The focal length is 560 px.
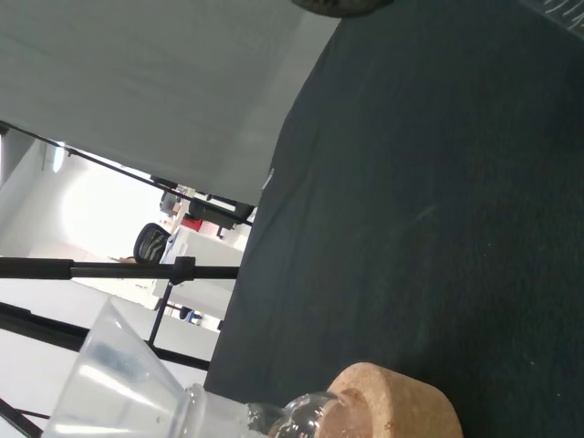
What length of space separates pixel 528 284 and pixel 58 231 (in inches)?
234.36

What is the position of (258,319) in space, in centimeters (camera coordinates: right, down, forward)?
(-3.5, 10.0, 55.4)

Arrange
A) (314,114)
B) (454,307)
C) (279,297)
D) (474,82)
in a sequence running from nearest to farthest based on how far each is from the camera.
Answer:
(454,307)
(474,82)
(279,297)
(314,114)

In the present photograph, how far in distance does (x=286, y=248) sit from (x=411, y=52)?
23.0 centimetres

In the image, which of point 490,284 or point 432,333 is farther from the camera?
point 432,333

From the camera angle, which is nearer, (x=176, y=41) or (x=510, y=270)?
(x=510, y=270)

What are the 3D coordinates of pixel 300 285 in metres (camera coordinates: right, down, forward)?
(0.005, 0.054, 0.459)

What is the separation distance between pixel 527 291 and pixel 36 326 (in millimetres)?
837

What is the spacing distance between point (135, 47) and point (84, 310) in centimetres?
183.2

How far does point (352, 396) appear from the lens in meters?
0.217

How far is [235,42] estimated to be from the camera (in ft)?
3.094

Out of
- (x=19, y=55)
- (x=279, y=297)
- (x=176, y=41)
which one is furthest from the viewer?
(x=19, y=55)

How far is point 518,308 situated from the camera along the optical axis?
7.59 inches

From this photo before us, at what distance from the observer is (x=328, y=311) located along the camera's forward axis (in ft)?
1.215

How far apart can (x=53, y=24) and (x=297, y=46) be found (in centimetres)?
42.2

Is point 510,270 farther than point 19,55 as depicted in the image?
No

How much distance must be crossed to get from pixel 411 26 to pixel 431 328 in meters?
0.299

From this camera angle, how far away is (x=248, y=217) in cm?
364.5

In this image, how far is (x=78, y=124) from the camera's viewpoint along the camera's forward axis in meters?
1.171

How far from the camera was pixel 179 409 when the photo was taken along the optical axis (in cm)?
18.4

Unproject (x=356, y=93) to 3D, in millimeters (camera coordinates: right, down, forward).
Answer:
(61, -124, 546)

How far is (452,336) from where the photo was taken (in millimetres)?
224

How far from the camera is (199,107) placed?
3.499 ft
